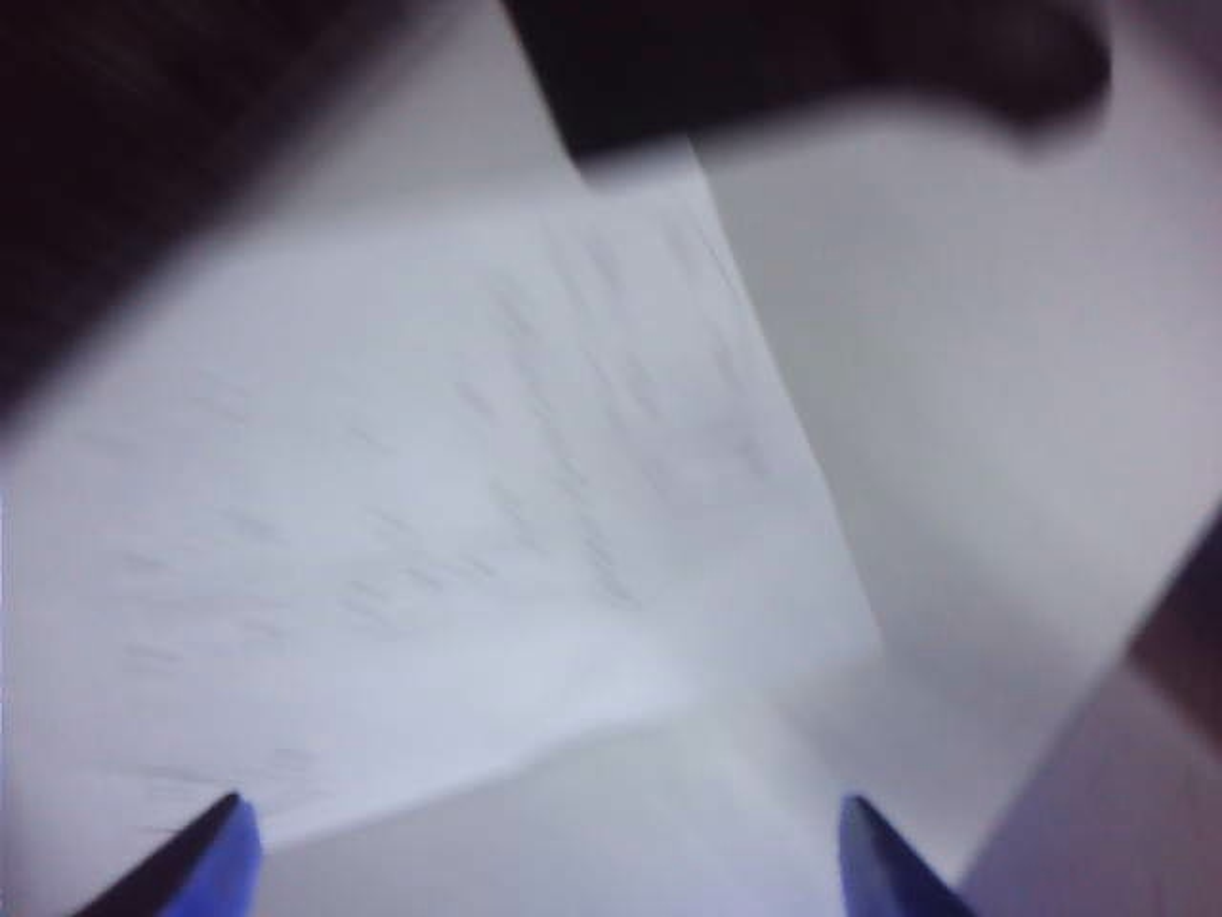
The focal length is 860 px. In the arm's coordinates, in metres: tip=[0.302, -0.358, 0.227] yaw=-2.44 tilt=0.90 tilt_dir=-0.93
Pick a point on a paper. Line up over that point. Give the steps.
Paper: pixel (405, 507)
Going straight down, the gripper lands at: (549, 816)
Error right in the picture ≈ -0.057 m
Error up in the picture ≈ 0.102 m
Picture right, in the arm's axes = (cos(yaw), sin(yaw)) = (cos(-2.44), sin(-2.44)) = (-0.764, -0.645)
Picture up, in the arm's axes = (-sin(yaw), cos(yaw)) = (0.645, -0.764)
Move = error right × picture right + error up × picture up = -0.057 × (-0.764, -0.645) + 0.102 × (0.645, -0.764) = (0.109, -0.041) m
New position = tip + move = (0.302, -0.358) + (0.109, -0.041) = (0.411, -0.399) m
Length of the move = √(0.109² + (-0.041)²) = 0.116 m
Lined up already (within 0.02 m)? 0.116 ≥ 0.02, so no
